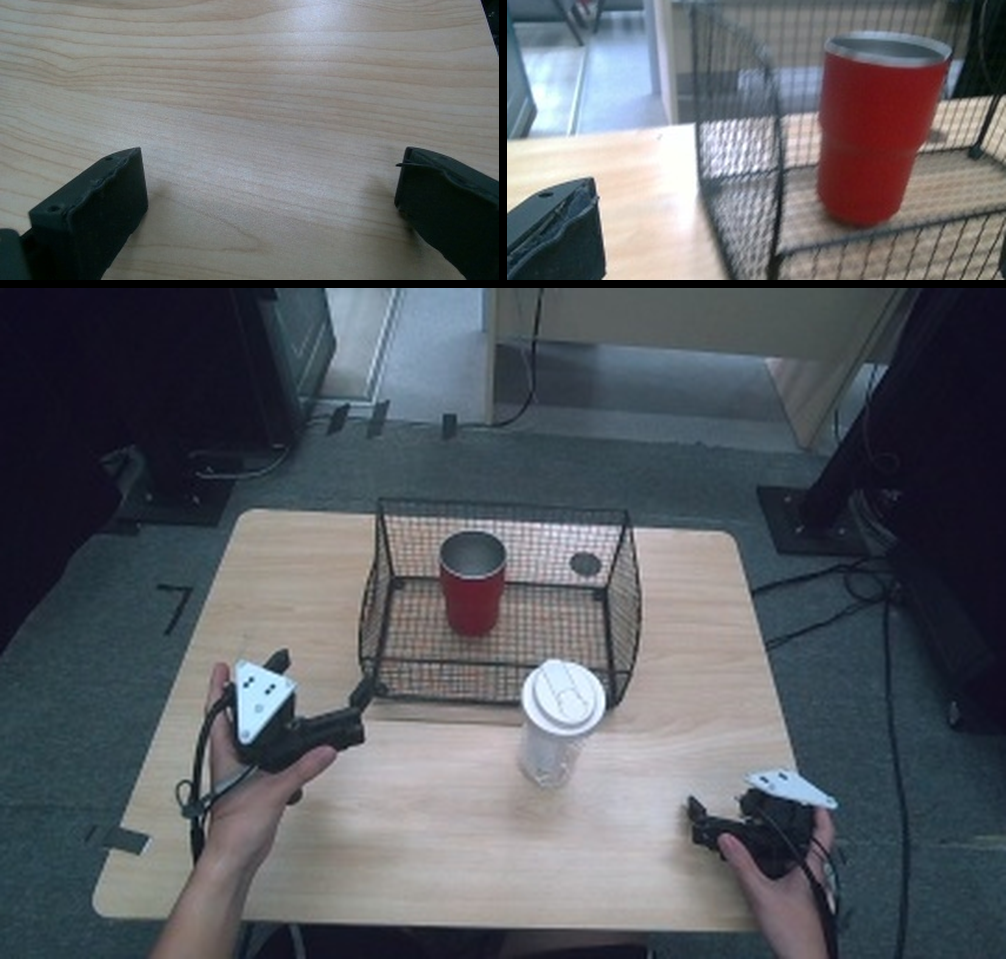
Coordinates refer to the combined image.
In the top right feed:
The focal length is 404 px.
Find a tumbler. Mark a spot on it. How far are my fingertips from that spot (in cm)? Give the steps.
Where the fingertips would meet: pixel (795, 192), depth ≈ 11.2 cm
Tumbler: pixel (878, 125), depth ≈ 26.8 cm
Forward = object depth - fingertip depth = 26.8 - 11.2 = 15.6 cm
Right of the fingertips ≈ 7.0 cm
Down from the fingertips ≈ -4.2 cm
Straight-line distance = √(forward² + right² + down²) = √(15.6² + 7.0² + (-4.2)²) = 17.6 cm
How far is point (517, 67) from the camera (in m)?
1.630
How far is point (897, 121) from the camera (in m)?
0.267
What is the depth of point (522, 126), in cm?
166.1
